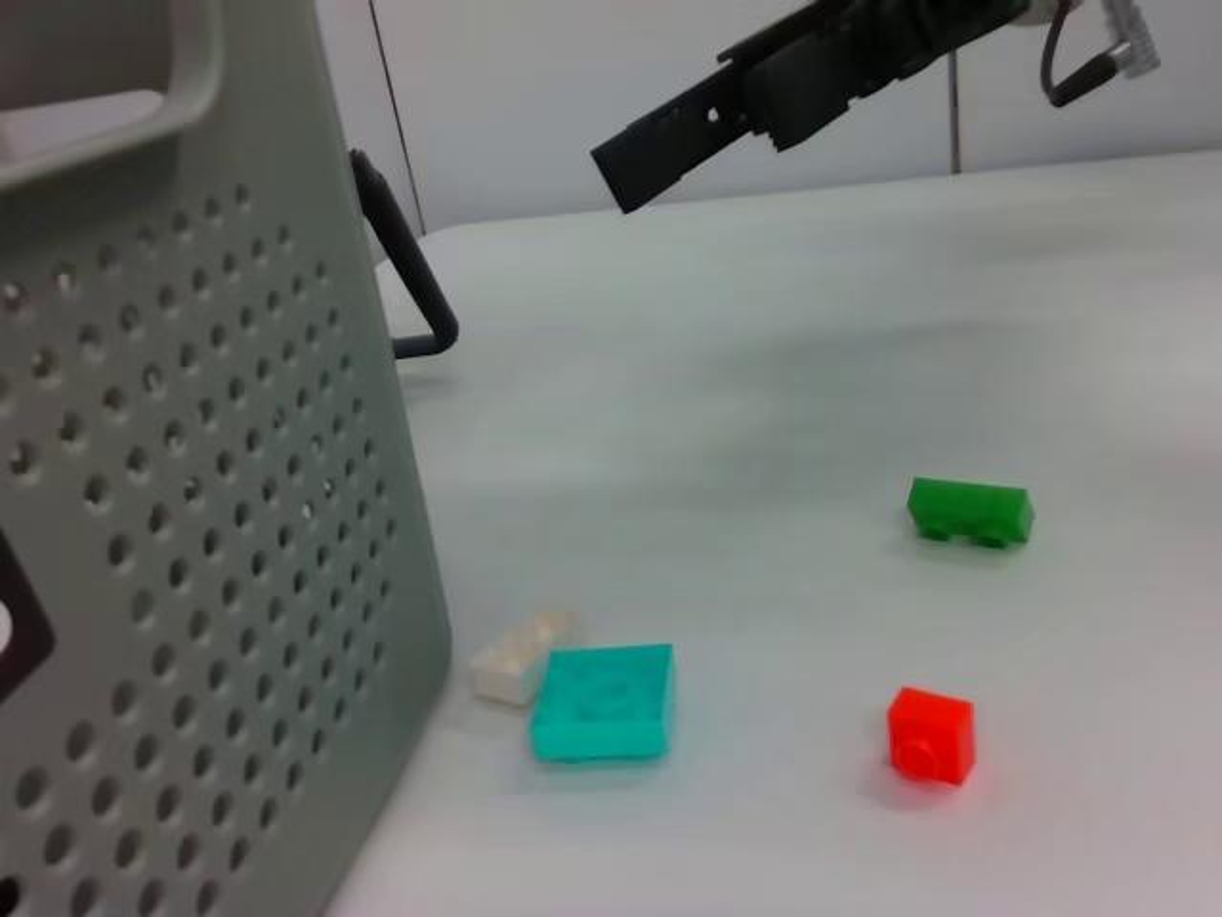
Input: Give me the width of the green block at [972, 509], please. Give it in cm. No need to be exact. Return JSON.
Output: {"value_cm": 2}
Input: Camera distance of the teal block at [606, 702]? Give it in cm. No need to be exact. Return JSON.
Output: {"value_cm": 28}
Input: Need to know the nearer one: the green block at [972, 509] or the red block at [930, 734]. Return JSON.
Output: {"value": "red block"}
Input: The green block at [972, 509] to the teal block at [606, 702], how far? Give it in cm. No need to be exact. Return JSON.
Output: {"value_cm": 12}
